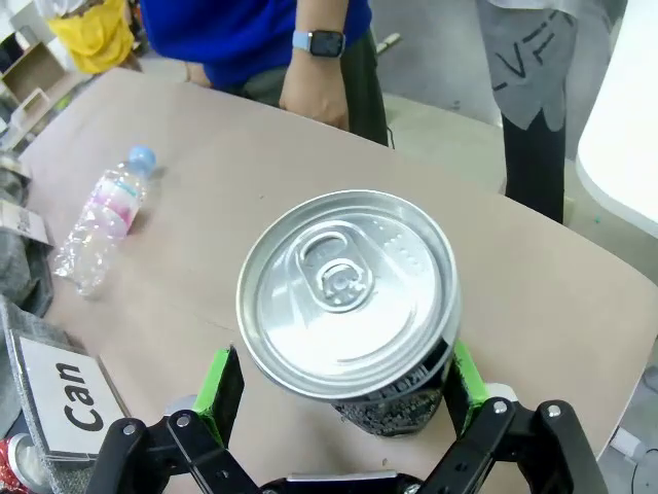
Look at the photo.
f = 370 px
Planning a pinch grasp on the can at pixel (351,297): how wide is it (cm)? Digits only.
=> 5.6
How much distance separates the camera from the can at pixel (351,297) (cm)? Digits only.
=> 8.5
